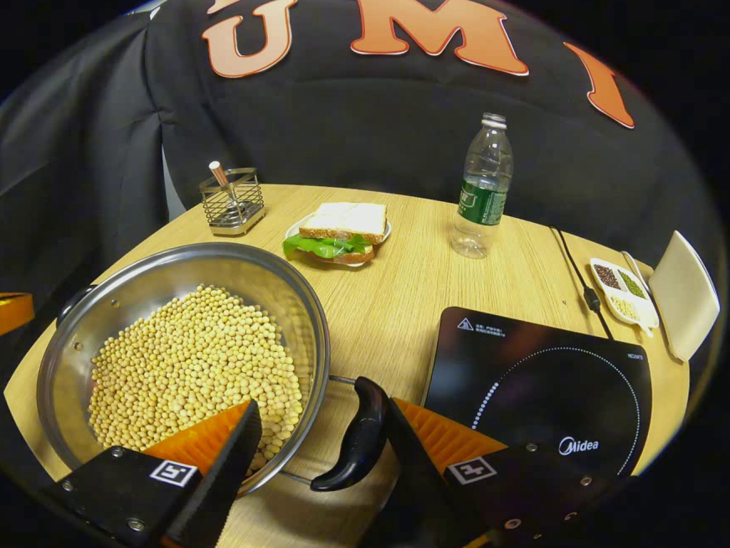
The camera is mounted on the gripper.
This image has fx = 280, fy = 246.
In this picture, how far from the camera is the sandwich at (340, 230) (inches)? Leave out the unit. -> 14.3
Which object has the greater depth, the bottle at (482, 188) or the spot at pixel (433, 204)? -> spot at pixel (433, 204)
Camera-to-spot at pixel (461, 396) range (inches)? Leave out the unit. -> 6.1
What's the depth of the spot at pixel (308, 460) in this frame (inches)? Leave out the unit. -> 5.9
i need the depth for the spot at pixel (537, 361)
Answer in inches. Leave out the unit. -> 7.0
